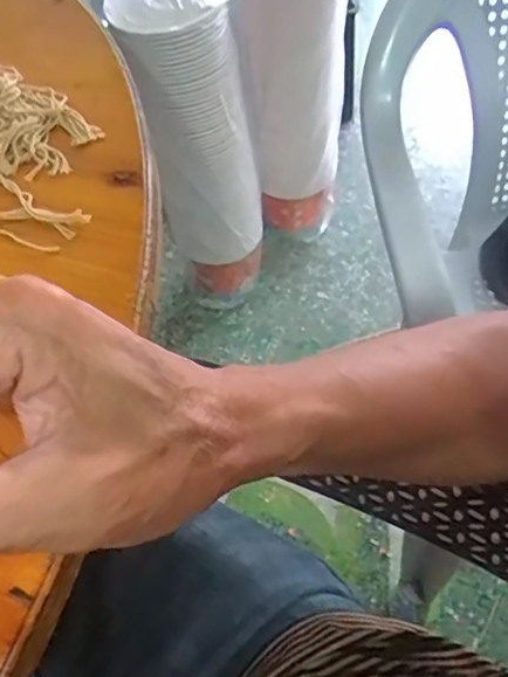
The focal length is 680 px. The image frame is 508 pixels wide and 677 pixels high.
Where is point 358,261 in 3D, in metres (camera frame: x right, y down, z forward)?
(0.208, -0.154, 1.349)

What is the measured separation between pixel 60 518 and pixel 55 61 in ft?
1.54

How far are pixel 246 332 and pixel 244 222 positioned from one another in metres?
0.24

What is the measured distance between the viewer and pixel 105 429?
0.18m

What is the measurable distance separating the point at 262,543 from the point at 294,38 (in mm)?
748

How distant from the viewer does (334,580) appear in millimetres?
538

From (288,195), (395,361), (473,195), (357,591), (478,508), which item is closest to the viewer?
(395,361)

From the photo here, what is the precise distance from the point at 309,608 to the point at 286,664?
0.179 ft

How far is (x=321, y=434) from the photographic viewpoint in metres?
0.24

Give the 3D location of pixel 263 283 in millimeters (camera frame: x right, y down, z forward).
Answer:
(20, -109, 1350)

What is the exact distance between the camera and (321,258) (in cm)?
136.9

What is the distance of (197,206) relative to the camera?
1095 millimetres

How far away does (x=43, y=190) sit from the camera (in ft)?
1.50

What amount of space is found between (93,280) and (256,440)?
223 mm

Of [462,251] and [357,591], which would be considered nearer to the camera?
[462,251]

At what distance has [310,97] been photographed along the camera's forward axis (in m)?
1.08

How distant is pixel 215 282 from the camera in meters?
1.28

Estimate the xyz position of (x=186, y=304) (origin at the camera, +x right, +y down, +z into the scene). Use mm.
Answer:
(-129, -65, 1310)

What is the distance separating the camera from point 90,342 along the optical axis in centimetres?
18.7

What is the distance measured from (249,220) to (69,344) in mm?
996

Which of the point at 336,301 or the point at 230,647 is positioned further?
the point at 336,301

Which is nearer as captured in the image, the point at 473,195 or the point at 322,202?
the point at 473,195

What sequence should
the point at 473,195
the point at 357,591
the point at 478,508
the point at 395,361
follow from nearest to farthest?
1. the point at 395,361
2. the point at 478,508
3. the point at 473,195
4. the point at 357,591
